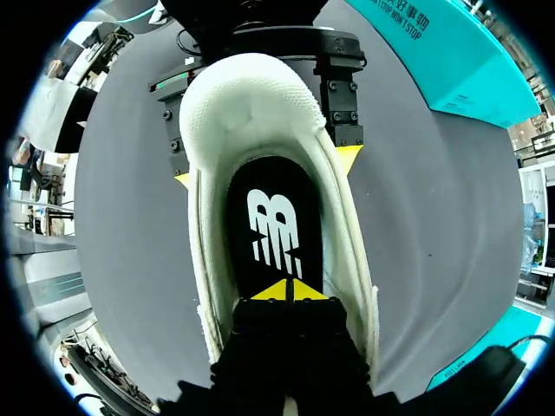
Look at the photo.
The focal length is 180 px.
Does pixel (252, 107) appear deeper in the image than pixel (173, 140)? Yes or no? -> No.
Say which is more distant from the camera: pixel (213, 165) or pixel (135, 243). -> Pixel (135, 243).
Find the depth of pixel (323, 167). (Unit: cm) -> 7.0 centimeters.
